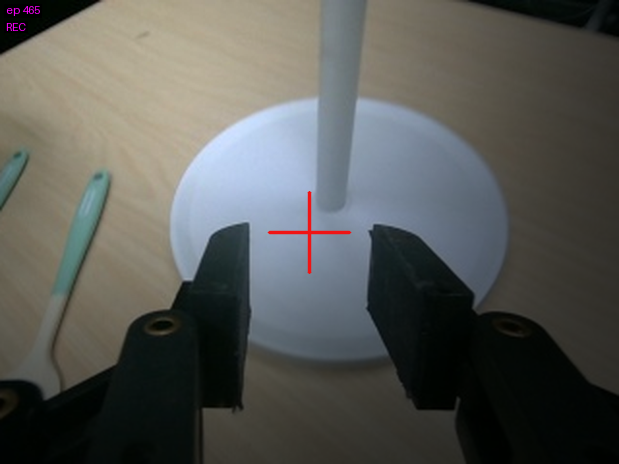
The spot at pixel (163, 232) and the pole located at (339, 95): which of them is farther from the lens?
spot at pixel (163, 232)
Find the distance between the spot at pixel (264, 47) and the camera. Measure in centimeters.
40.1
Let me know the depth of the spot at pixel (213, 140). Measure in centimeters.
30.9
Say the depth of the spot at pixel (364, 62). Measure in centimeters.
37.9
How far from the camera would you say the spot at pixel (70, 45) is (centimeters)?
42.3
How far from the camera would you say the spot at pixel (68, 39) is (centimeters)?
43.0
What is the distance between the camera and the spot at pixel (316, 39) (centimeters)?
40.4
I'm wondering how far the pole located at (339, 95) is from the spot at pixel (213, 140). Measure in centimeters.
14.0
